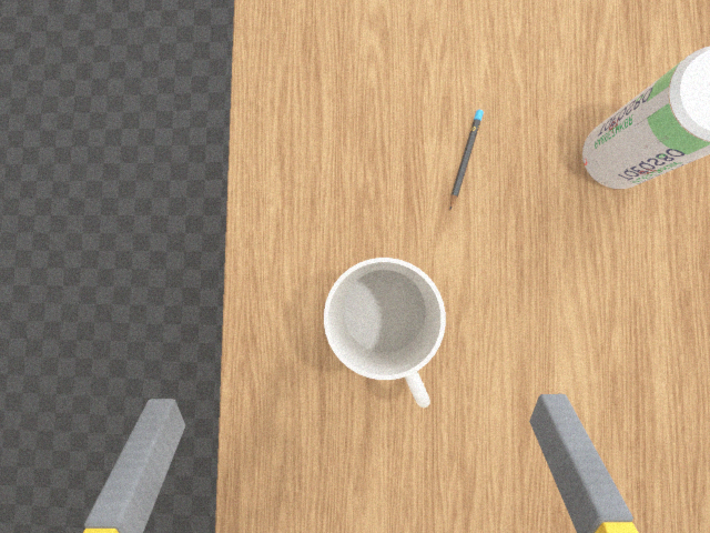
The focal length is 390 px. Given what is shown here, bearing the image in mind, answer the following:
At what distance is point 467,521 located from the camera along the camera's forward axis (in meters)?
0.36

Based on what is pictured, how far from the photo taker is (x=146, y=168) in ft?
3.70

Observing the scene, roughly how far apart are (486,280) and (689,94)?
0.20 meters

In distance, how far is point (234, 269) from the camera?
0.39 metres

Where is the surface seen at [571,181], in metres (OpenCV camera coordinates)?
(0.207, -0.081, 0.374)

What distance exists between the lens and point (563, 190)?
374 millimetres

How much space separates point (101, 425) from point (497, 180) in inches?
48.08

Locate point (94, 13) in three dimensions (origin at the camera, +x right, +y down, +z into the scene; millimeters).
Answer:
(-779, -755, 1170)

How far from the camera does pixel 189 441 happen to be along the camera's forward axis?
3.501 ft

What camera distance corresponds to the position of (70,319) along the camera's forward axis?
111.5cm

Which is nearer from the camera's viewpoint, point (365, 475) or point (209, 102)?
point (365, 475)

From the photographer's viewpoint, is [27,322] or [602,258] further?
[27,322]

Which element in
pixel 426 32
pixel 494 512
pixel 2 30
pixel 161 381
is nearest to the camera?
pixel 494 512

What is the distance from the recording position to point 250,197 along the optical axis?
15.62 inches

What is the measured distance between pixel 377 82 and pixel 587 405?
0.37m

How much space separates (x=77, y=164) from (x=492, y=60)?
1217 millimetres

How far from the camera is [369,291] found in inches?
14.86
